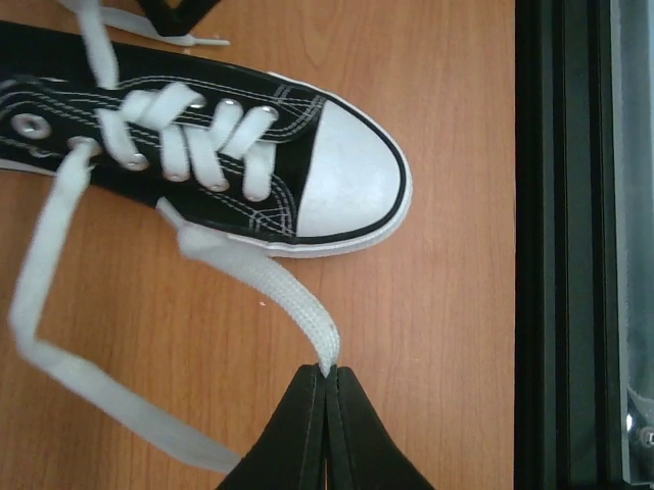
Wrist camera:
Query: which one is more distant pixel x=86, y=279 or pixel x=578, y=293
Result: pixel x=578, y=293
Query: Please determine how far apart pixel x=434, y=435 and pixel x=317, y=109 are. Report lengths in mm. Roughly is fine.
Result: Estimated: 187 millimetres.
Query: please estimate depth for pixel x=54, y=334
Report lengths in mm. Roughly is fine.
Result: It's about 190 millimetres away.
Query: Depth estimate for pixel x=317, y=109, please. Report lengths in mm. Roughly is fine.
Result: It's 185 millimetres away.
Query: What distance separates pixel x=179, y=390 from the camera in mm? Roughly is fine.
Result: 199 millimetres.
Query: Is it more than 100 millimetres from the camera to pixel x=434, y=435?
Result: yes
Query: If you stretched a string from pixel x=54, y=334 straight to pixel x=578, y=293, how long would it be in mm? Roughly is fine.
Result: That's roughly 301 millimetres.
